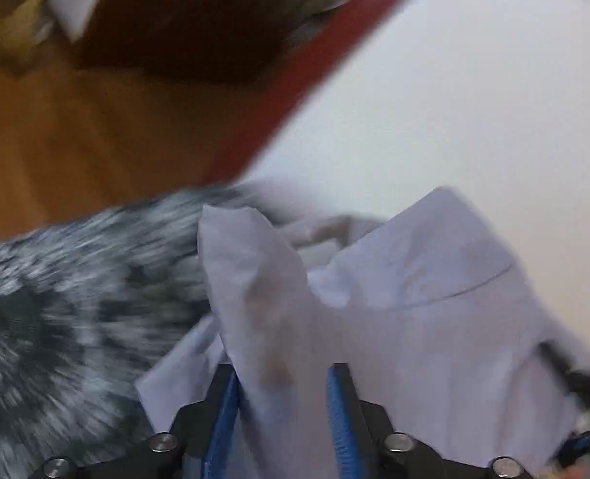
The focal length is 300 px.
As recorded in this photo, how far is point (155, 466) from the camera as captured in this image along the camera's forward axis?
2.09 inches

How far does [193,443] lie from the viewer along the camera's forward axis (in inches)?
2.57

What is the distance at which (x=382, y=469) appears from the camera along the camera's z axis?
0.061 meters

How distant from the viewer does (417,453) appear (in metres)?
0.061

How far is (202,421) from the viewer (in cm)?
7.6
